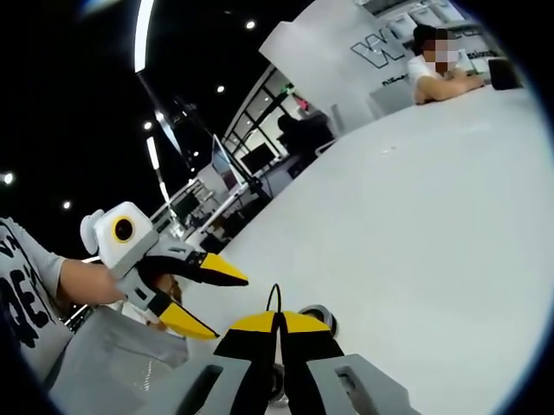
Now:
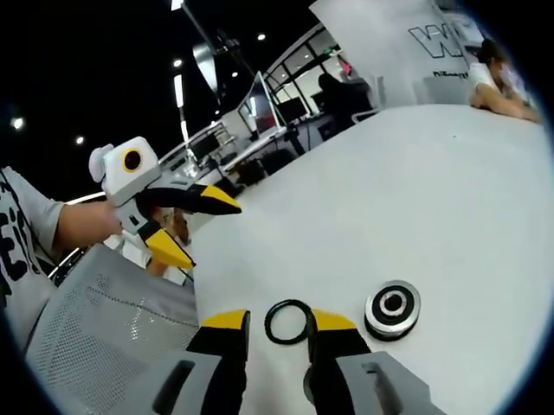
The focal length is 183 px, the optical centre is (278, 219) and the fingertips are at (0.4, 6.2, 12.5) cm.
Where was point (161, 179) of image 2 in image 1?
[158, 245]
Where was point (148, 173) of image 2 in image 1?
[143, 240]
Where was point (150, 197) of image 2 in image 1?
[149, 264]
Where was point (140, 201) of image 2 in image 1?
[141, 271]
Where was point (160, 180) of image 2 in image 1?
[157, 246]
